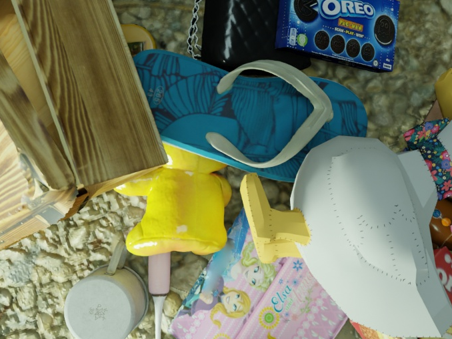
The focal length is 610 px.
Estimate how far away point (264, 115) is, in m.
0.59
